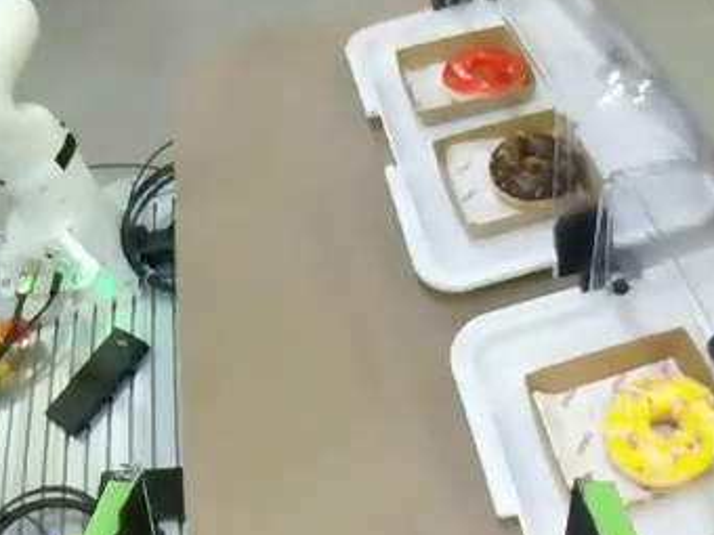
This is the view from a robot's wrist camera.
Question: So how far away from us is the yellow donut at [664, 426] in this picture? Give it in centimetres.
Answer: That's 56.0 centimetres.

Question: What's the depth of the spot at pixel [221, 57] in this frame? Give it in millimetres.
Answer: Maybe 1058 millimetres.

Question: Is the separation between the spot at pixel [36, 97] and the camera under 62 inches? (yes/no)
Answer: No.

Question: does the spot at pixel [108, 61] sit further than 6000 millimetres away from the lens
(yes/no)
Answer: No.

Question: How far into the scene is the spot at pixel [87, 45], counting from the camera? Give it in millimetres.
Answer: Estimated at 3004 millimetres.

